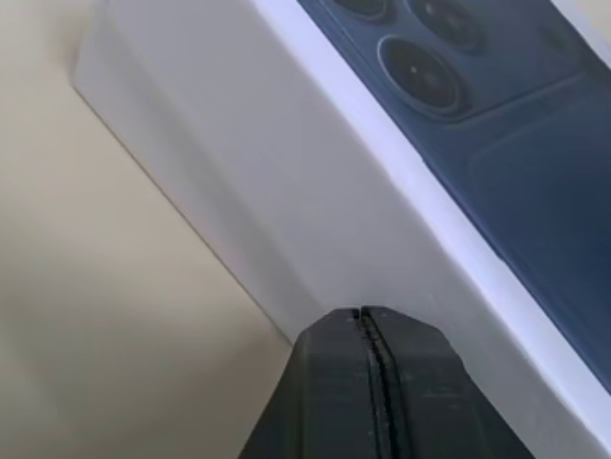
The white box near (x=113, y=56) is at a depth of 12 cm.
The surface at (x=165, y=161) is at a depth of 12 cm.
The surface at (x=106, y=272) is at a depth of 11 cm.
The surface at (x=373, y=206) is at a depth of 10 cm.
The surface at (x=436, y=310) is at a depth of 9 cm.
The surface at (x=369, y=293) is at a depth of 10 cm.
